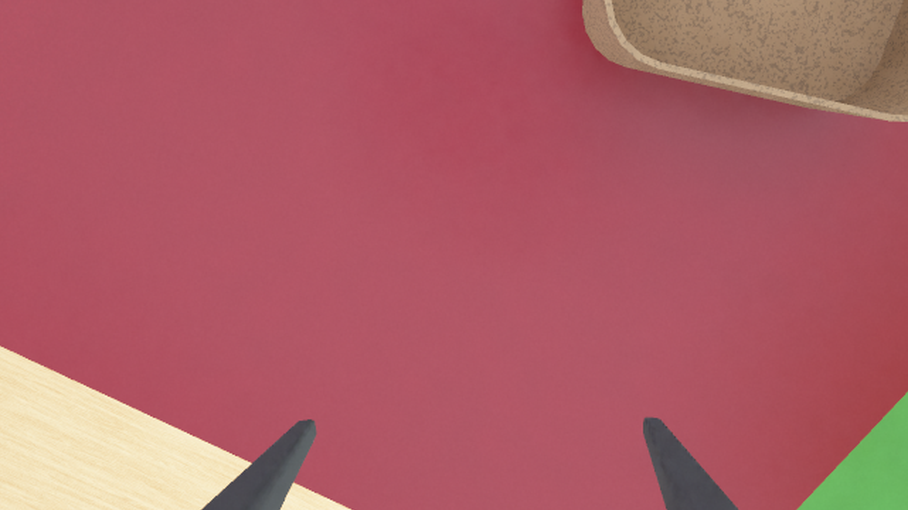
Give the along-axis distance from the fingertip plane to the surface at <871, 30>. A rough figure will do. Use a full sentence.
The surface at <871, 30> lies ahead of the gripper tips, along the gripper axis, by 18 centimetres.
I need to point straight at the surface at <871, 30>. How much left/right, how much up/down? A rough figure will do. Use a full sentence.
To line the gripper up with the surface at <871, 30>, it should move 17 centimetres to the right and 9 centimetres up.
What lateral correction lines the TCP up with the surface at <177, 282>? A rough figure will do. Use a full sentence.
Seen from the wrist camera, the surface at <177, 282> is offset from the fingertips by 17 centimetres to the left.
Along the approach direction, how far must the gripper still advance to reach the surface at <177, 282>? A rough figure will do. Use a full sentence.
Along the tool axis, the surface at <177, 282> sits beyond the tool tip by 17 centimetres.
